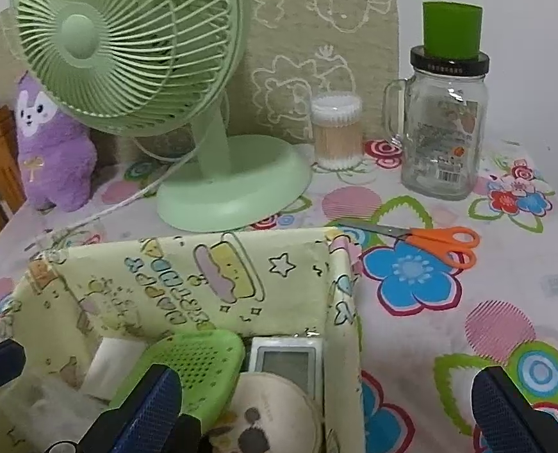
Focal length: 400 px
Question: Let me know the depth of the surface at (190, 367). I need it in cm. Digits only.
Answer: 20.5

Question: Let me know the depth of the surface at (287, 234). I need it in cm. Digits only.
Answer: 20.3

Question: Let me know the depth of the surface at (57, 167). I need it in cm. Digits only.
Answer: 43.4

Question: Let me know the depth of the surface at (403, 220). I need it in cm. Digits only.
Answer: 34.7

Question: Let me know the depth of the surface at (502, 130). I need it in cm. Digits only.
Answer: 45.8

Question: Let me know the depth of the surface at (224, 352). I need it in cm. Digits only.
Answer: 21.0

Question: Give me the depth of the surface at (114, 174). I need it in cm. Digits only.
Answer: 52.0

